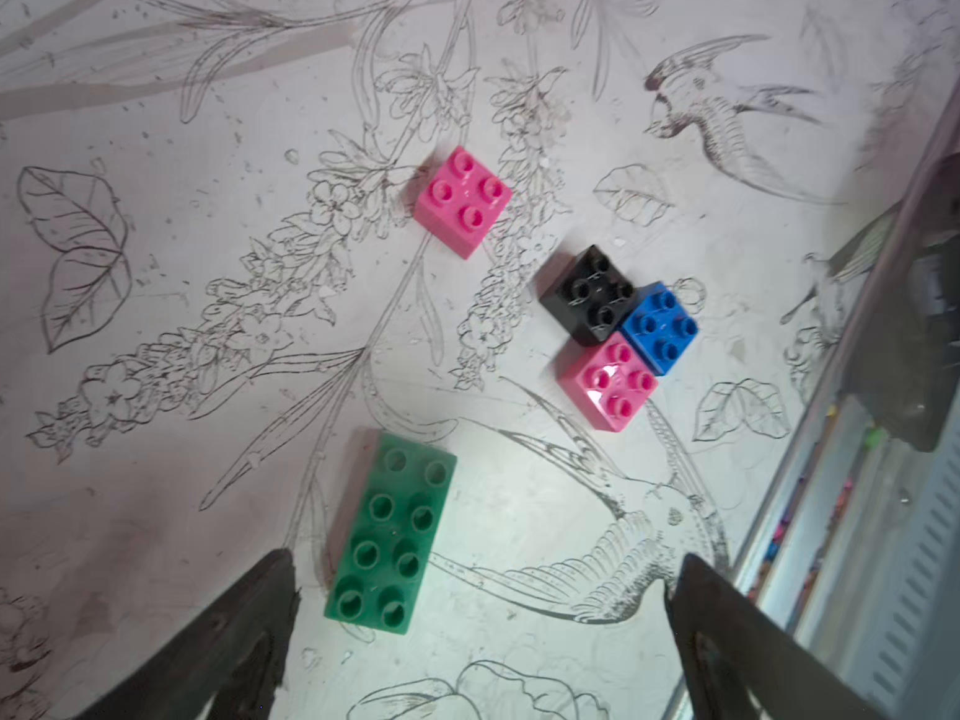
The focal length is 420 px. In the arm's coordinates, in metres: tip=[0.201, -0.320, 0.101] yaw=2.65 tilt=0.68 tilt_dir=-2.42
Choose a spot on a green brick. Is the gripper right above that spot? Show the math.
Green brick: pixel (390, 533)
Going straight down, the gripper lands at: (437, 508)
Gap right in the picture: about -0.018 m
Gap up in the picture: about -0.007 m
Picture right, in the arm's axes = (cos(yaw), sin(yaw)) = (cos(2.65), sin(2.65)) = (-0.882, 0.472)
Picture up, in the arm's axes = (-sin(yaw), cos(yaw)) = (-0.472, -0.882)
Move = gap right * picture right + gap up * picture up = -0.018 * (-0.882, 0.472) + (-0.007) * (-0.472, -0.882) = (0.019, -0.002) m
Target = tip + move = (0.201, -0.320) + (0.019, -0.002) = (0.220, -0.322) m
Length of the move = sqrt(0.019^2 + (-0.002)^2) = 0.019 m
Lined up (within 0.02 m)? 0.019 < 0.02, so yes
